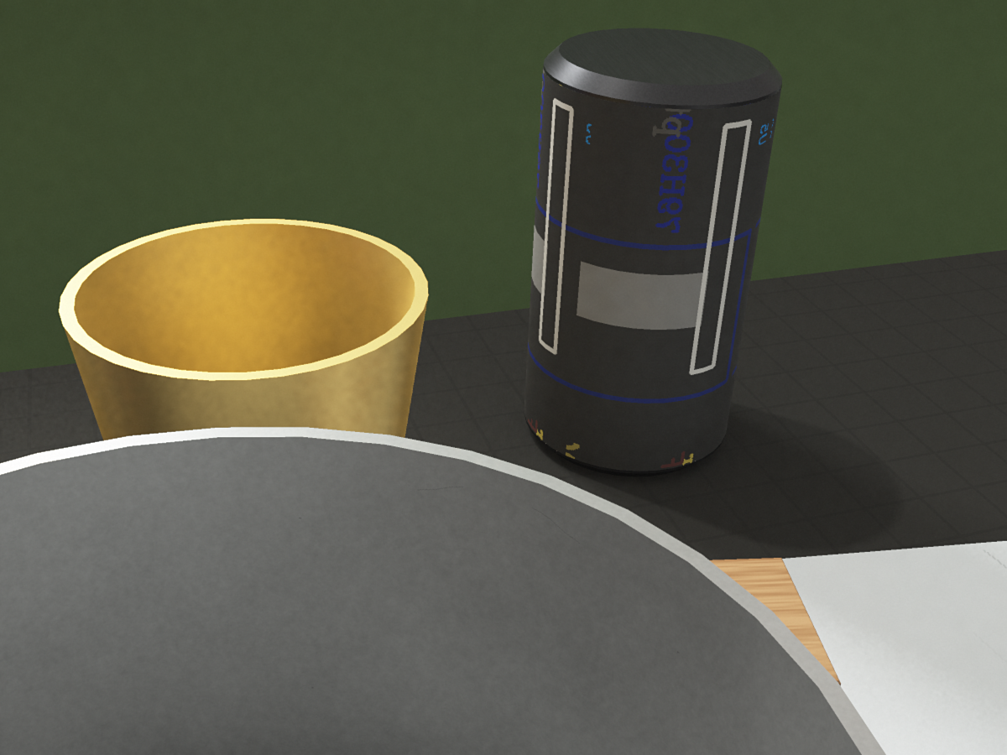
Operator: Out of the point at [13, 716] and the can at pixel [644, 243], which is closer in?
Robot: The point at [13, 716] is the nearer one.
Operator: Camera distance of the point at [294, 235], in cm?
Robot: 30.0 centimetres, roughly.
Operator: Estimate the camera's range to the point at [241, 486]. (in cm)
Robot: Roughly 20.4 centimetres.
Operator: Compute the depth difference, the point at [190, 200] minus the point at [856, 702]. (in cm)
Robot: Around 36.1 centimetres deeper.
Operator: Estimate, in the real 3D scene, the distance from the point at [190, 200] to the can at pixel [644, 243]. (in cm)
Robot: Approximately 39.3 centimetres.
